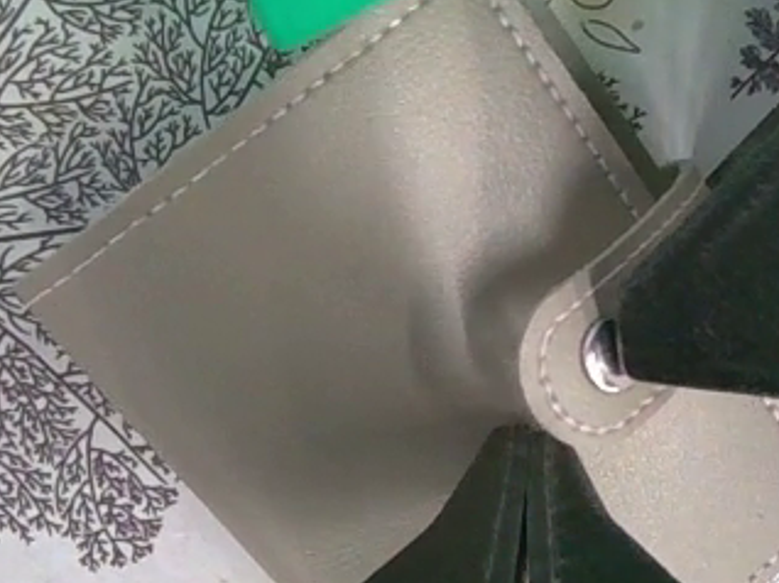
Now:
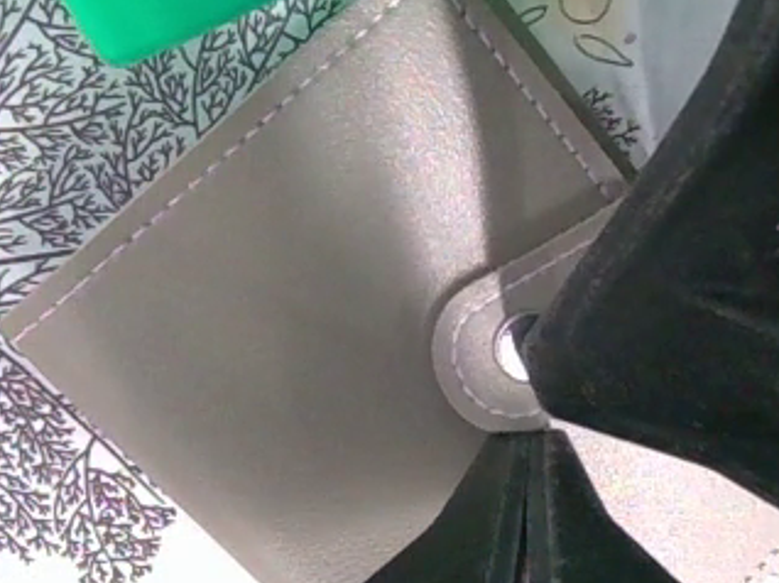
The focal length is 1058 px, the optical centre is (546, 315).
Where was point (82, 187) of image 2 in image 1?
[87, 164]
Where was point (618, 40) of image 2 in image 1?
[625, 26]
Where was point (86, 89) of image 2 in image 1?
[94, 66]
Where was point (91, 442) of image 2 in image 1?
[94, 421]
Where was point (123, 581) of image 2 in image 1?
[124, 562]
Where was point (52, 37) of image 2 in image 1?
[60, 13]
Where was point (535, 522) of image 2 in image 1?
on the gripper
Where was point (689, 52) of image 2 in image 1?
[696, 39]
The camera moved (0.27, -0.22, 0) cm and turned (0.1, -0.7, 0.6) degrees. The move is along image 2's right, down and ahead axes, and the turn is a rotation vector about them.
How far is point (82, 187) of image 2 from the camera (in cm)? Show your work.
Match in image 1: (87, 164)
Lens distortion: small
Without the rotation = (87, 164) rotated by (-0.1, 0.7, -0.6) degrees = (101, 171)
Parallax in x = 101 - 82 = 19 px
Pixels from centre = 101 - 546 = -445 px
Depth = (focal length · move right - pixels from centre · move ahead) / parallax = (1058 · 0.27 - (-445) · 0) / 19 = (285.66 - 0) / 19 = 285.66 / 19 = 15.0 cm
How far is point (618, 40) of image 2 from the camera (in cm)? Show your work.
Match in image 1: (625, 26)
Lens distortion: small
Without the rotation = (625, 26) rotated by (-0.1, 0.7, -0.6) degrees = (635, 27)
Parallax in x = 635 - 618 = 17 px
Pixels from centre = 635 - 546 = 89 px
Depth = (focal length · move right - pixels from centre · move ahead) / parallax = (1058 · 0.27 - 89 · 0) / 17 = (285.66 - 0) / 17 = 285.66 / 17 = 16.8 cm
